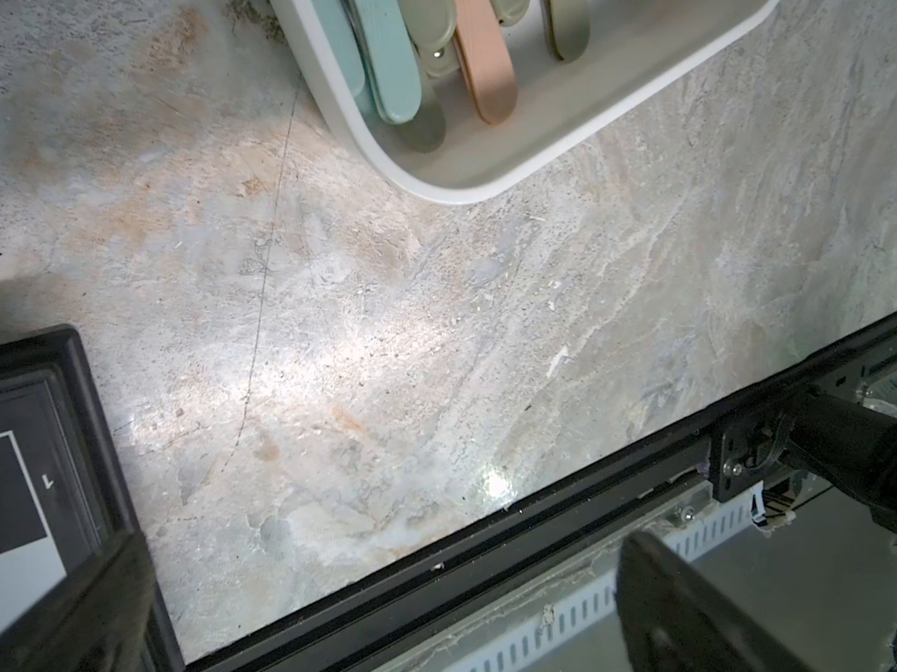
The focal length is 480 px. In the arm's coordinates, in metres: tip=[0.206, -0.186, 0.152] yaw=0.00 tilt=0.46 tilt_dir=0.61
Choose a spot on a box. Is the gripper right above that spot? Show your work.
Box: pixel (516, 173)
Spot straight below the gripper: (261, 334)
Offset right in the image ≈ 0.090 m
Offset up in the image ≈ 0.069 m
Image right, in the arm's axes = (cos(yaw), sin(yaw)) = (cos(0.00), sin(0.00)) = (1.000, 0.000)
Image up, in the arm's axes = (-sin(yaw), cos(yaw)) = (0.000, 1.000)
Move = offset right × image right + offset up × image up = 0.090 × (1.000, 0.000) + 0.069 × (0.000, 1.000) = (0.090, 0.069) m
Goal = tip + move = (0.206, -0.186) + (0.090, 0.069) = (0.296, -0.117) m
Length of the move = √(0.090² + 0.069²) = 0.113 m
Lined up (within 0.02 m)? 0.113 ≥ 0.02, so no
